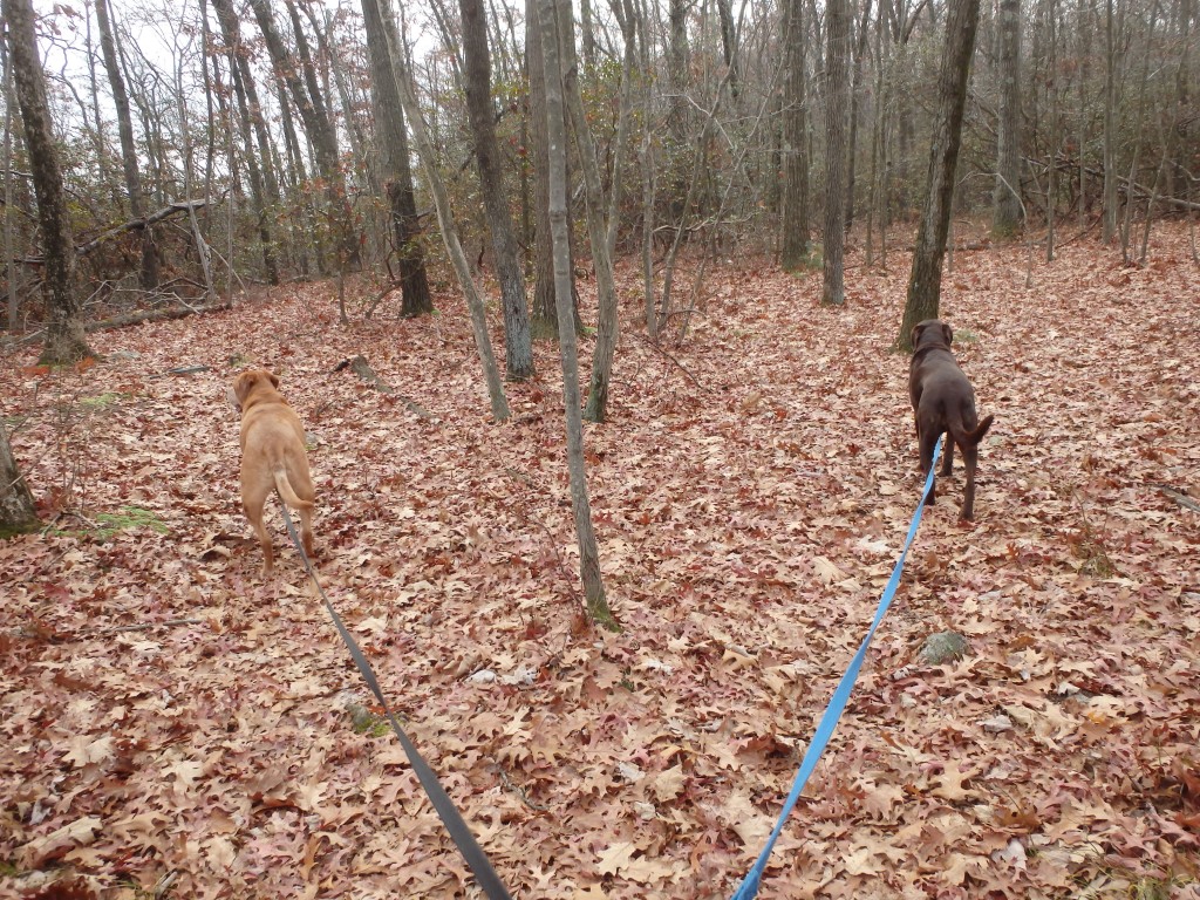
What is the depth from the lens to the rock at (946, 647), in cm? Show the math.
Opposite edges: (921, 648), (968, 648)
True size across the line of sight ≈ 29.5 cm
Apparent size = 968 - 921 = 47 px
Focal length ≈ 690 px
Distance = focal length * true size / apparent size = 690 * 29.5 / 47 = 433.1 cm
